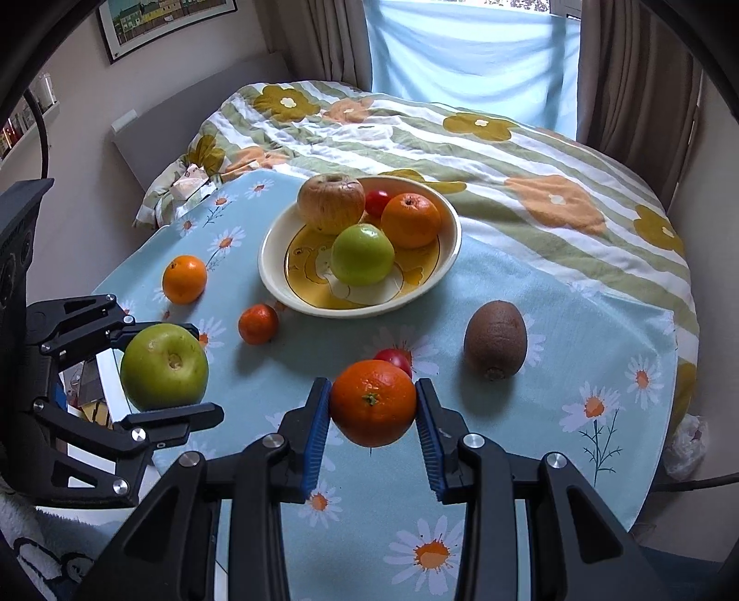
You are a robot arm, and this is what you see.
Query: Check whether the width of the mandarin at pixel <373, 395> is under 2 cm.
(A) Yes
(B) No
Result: B
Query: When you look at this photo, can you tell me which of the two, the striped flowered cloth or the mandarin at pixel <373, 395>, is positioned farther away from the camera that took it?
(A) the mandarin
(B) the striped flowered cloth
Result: B
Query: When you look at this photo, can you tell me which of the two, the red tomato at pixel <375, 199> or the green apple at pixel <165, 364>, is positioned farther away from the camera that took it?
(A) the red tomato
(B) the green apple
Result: A
